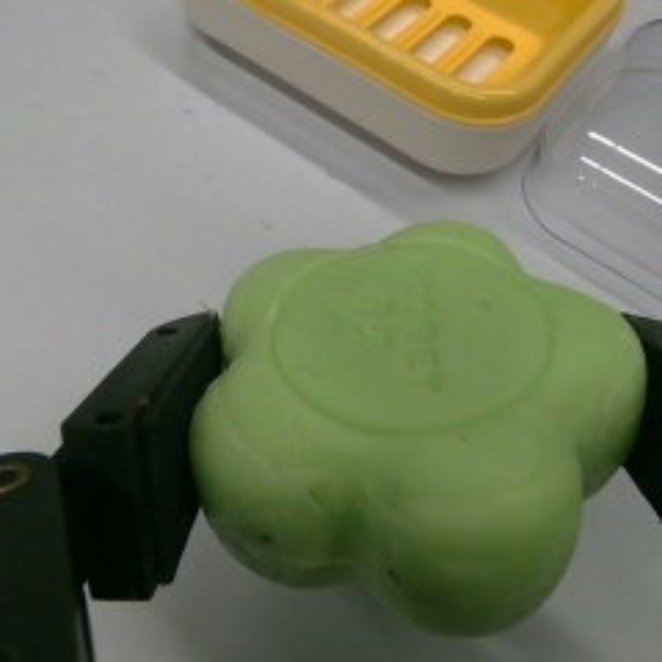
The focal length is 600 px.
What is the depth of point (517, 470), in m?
0.065
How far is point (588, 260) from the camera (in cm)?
17.8
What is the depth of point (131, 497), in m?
0.066
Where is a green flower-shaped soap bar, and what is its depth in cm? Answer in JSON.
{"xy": [417, 412], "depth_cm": 7.1}
